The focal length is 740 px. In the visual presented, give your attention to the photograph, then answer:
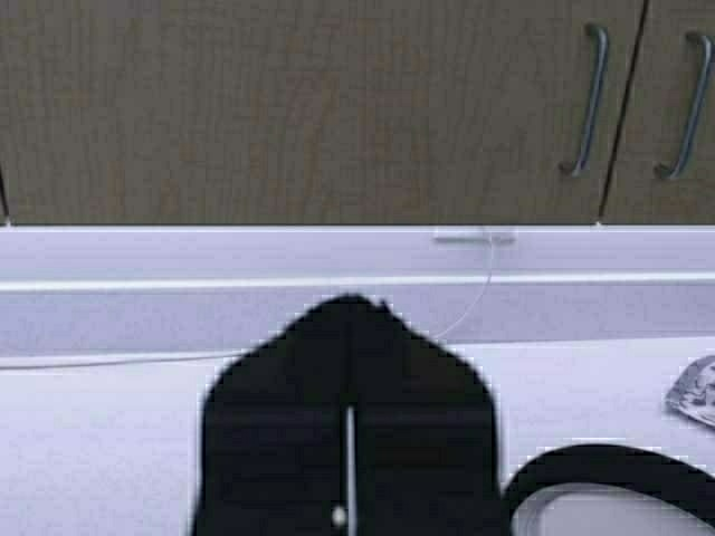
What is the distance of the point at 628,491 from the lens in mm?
645

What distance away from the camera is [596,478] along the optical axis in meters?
0.641

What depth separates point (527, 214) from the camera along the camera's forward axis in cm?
53.7

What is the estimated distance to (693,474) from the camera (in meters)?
0.626

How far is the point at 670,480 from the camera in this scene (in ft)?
2.074

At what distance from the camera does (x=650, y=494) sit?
0.642 m

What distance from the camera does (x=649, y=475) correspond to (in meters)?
0.637

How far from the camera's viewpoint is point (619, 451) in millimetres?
640

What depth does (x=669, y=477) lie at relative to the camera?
2.072 feet
